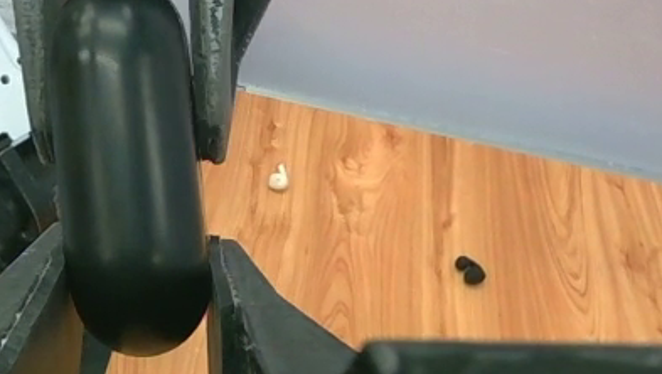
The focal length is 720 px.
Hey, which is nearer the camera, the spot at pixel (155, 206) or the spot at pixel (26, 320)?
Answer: the spot at pixel (26, 320)
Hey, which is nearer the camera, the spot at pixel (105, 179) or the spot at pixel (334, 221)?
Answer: the spot at pixel (105, 179)
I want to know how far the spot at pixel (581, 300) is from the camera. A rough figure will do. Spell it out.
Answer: six hundred seventy-three millimetres
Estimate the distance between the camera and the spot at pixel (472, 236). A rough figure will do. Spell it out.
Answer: six hundred eighty-seven millimetres
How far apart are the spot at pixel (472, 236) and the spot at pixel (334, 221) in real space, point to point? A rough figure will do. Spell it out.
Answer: one hundred twenty-five millimetres
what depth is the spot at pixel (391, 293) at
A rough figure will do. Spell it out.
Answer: six hundred twenty-four millimetres
